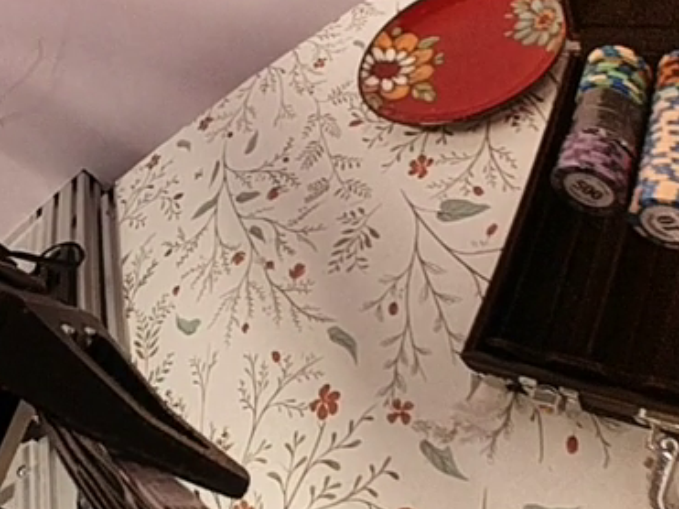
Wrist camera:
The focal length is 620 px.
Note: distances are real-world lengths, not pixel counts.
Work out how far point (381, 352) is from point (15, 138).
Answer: Just about 49.0 cm.
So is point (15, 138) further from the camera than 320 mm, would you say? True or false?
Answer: True
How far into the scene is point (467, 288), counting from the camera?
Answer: It's 33.3 cm away.
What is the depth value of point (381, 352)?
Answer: Roughly 33.7 cm.
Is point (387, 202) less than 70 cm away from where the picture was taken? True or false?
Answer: True
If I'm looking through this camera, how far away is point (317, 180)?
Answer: The camera is 44.3 cm from point (317, 180).
